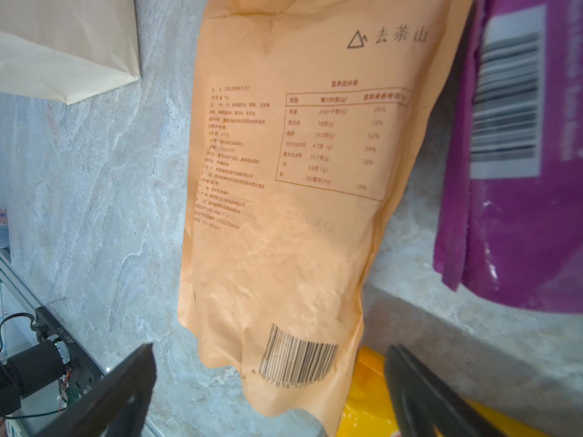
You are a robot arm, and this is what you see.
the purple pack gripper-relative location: Right: 3.4 inches, up: 1.8 inches, forward: 0.3 inches.
